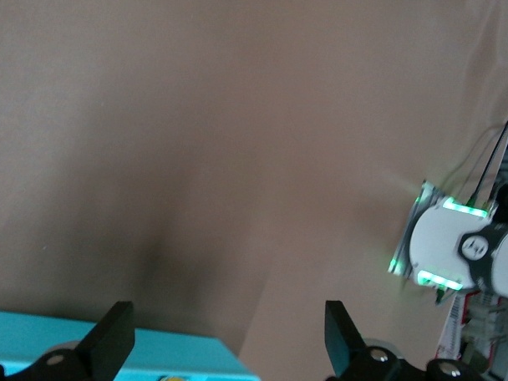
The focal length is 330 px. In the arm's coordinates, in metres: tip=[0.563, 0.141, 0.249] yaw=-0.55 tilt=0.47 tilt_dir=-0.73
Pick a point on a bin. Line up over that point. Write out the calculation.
Bin: pixel (173, 352)
Where the gripper would land: (146, 205)
Offset right in the image ~ 0.008 m
Offset up in the image ~ -0.160 m
Image right, in the arm's axes = (cos(yaw), sin(yaw)) = (cos(-0.55), sin(-0.55)) = (0.853, -0.523)
Image up, in the arm's axes = (-sin(yaw), cos(yaw)) = (0.523, 0.853)
Move = offset right * image right + offset up * image up = 0.008 * (0.853, -0.523) + (-0.160) * (0.523, 0.853) = (-0.077, -0.141) m
Goal = tip + move = (0.563, 0.141) + (-0.077, -0.141) = (0.486, 0.000) m
Distance to move = sqrt((-0.077)**2 + (-0.141)**2) = 0.161 m
Lined up before moving (within 0.02 m)? 0.161 >= 0.02, so no
